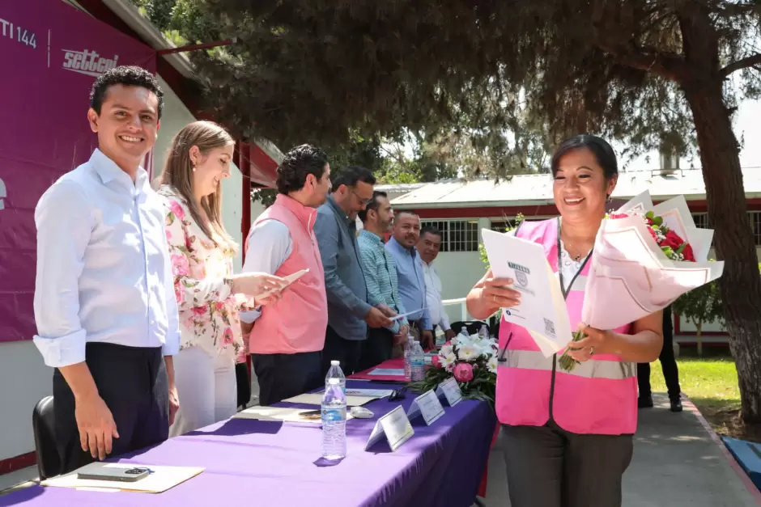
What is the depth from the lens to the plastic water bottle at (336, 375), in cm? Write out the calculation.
Opposite edges: (331, 360), (343, 392)
Real size across the view: about 10.6 cm
Apparent size = sqrt((343 - 331)^2 + (392 - 360)^2) = 34 px
Focal length: about 660 px
Distance = focal length * real size / apparent size = 660 * 10.6 / 34 = 205.8 cm
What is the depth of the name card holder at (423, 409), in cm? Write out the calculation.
Opposite edges: (408, 419), (440, 401)
Real size across the view: about 12.4 cm
Apparent size = sqrt((440 - 408)^2 + (419 - 401)^2) = 37 px
Distance = focal length * real size / apparent size = 660 * 12.4 / 37 = 221.2 cm
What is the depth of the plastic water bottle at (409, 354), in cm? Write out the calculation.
Opposite edges: (409, 333), (406, 381)
Real size across the view: about 22.7 cm
Apparent size = sqrt((409 - 406)^2 + (381 - 333)^2) = 48 px
Distance = focal length * real size / apparent size = 660 * 22.7 / 48 = 312.1 cm
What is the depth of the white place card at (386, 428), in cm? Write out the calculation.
Opposite edges: (365, 450), (410, 421)
Real size across the view: about 15.3 cm
Apparent size = sqrt((410 - 365)^2 + (450 - 421)^2) = 54 px
Distance = focal length * real size / apparent size = 660 * 15.3 / 54 = 187.0 cm
